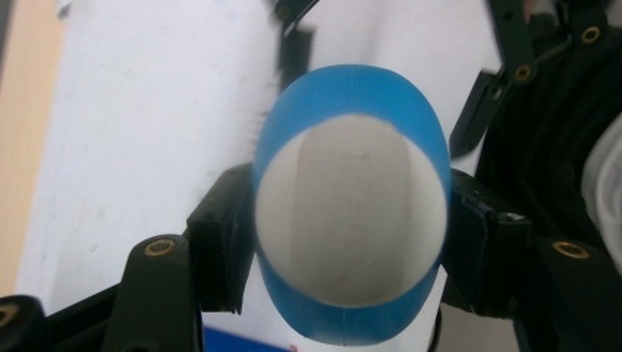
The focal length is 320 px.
Where in the image do you see the cap, and how far from the camera (in centimetres)? (Use absent if it's out of view.) Answer: (351, 213), 7.3 centimeters
Depth of the surface at (520, 321) from the viewer? Answer: 7.3 centimeters
